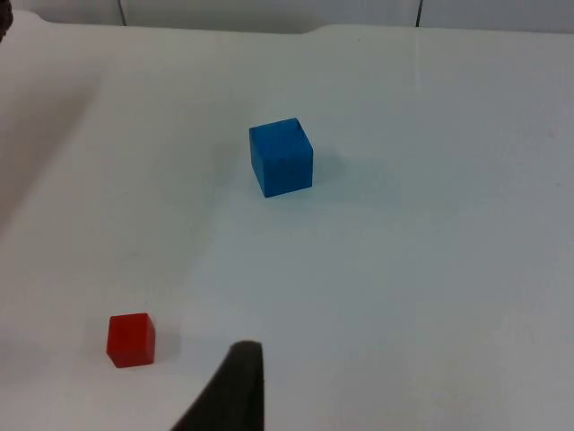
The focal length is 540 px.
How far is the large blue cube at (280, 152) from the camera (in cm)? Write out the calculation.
Actual span: about 6.6 cm
Endpoints: (274, 123), (290, 190)
Span in pixels = sqrt((290 - 274)^2 + (190 - 123)^2) = 69 px
Distance from the camera = focal length * actual span / span in pixels = 540 * 6.6 / 69 = 51.7 cm
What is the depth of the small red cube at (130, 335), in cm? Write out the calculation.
Actual span: about 3.8 cm
Endpoints: (130, 314), (130, 365)
Span in pixels = 365 - 314 = 51 px
Distance from the camera = focal length * actual span / span in pixels = 540 * 3.8 / 51 = 40.2 cm
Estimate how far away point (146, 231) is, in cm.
50.6
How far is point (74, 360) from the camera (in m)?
0.424
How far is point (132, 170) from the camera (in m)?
0.560
